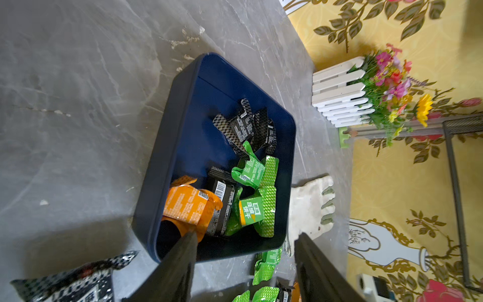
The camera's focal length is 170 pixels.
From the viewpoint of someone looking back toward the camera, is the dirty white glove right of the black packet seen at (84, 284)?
no
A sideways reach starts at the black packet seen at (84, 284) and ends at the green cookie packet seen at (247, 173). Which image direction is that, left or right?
right
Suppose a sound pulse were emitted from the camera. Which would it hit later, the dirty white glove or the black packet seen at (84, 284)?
the dirty white glove
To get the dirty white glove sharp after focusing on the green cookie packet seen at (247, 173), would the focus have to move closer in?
no
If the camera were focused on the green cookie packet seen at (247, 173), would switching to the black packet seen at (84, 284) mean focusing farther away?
no
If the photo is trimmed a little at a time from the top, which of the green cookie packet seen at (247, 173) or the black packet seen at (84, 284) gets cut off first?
the green cookie packet
